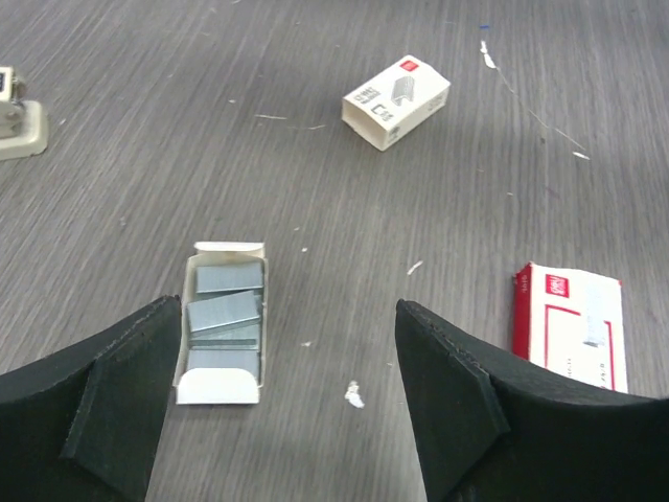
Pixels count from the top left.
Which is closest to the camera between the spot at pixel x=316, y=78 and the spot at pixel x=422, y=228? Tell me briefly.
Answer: The spot at pixel x=422, y=228 sits closer.
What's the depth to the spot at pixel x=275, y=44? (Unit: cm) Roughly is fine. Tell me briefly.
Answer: Its depth is about 28 cm.
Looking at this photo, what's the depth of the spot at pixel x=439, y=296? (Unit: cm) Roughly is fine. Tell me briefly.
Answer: 20 cm from the camera.
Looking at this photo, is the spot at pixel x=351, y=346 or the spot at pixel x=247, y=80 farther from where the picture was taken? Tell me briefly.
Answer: The spot at pixel x=247, y=80 is farther.
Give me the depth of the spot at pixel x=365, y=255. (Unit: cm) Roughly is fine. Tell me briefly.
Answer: Somewhere near 21 cm.
